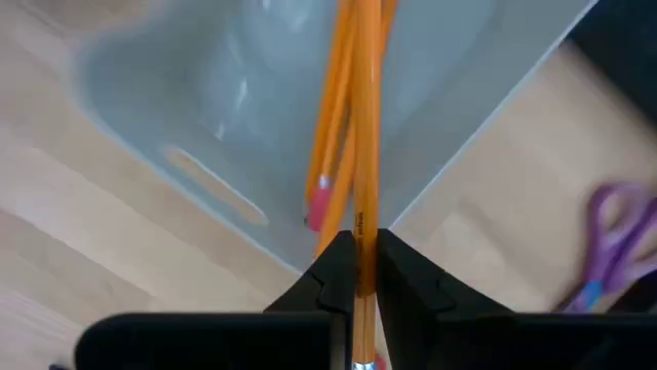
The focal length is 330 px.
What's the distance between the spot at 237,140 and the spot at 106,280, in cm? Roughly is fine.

about 13 centimetres

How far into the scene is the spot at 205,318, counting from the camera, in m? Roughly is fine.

about 0.03 metres

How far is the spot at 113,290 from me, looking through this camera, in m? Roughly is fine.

about 0.23 metres

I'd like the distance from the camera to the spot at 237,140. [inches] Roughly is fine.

about 8 inches

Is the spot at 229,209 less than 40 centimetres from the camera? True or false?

true

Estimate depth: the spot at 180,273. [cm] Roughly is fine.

about 23 centimetres

